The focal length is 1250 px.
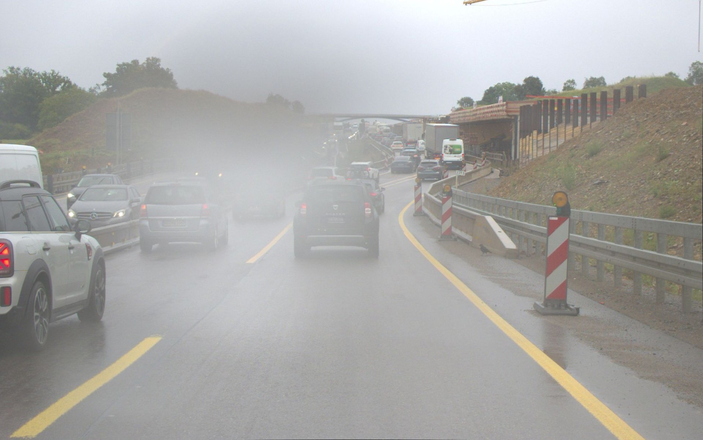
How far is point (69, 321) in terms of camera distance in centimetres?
1075

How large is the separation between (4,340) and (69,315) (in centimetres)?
57

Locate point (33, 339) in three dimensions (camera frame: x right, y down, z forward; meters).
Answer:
(-2.74, 1.07, 10.89)

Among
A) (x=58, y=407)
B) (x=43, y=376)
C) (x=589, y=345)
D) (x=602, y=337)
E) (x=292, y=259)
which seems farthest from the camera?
(x=292, y=259)

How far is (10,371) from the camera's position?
417 inches

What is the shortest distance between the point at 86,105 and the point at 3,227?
4.11 feet

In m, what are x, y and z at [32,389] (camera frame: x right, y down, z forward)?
(-2.62, 1.43, 10.36)

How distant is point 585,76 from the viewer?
1526 cm

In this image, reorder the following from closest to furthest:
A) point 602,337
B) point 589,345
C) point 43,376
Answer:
point 43,376 < point 602,337 < point 589,345

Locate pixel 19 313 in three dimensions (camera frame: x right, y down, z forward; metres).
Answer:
(-2.79, 0.82, 10.65)

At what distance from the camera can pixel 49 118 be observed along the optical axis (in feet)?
35.1

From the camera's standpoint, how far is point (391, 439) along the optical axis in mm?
7861

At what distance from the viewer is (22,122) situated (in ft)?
35.2

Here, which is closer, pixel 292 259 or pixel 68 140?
pixel 68 140

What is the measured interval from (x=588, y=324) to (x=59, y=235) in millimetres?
7116

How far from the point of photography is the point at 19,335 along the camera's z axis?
10.6m

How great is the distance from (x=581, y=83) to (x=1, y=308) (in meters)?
7.80

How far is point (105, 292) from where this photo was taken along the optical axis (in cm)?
1086

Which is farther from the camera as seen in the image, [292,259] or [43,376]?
[292,259]

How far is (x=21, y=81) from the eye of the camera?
10.6 meters

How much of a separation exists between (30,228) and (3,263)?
0.36m

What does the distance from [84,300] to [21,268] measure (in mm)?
591

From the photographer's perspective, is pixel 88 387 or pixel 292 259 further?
pixel 292 259
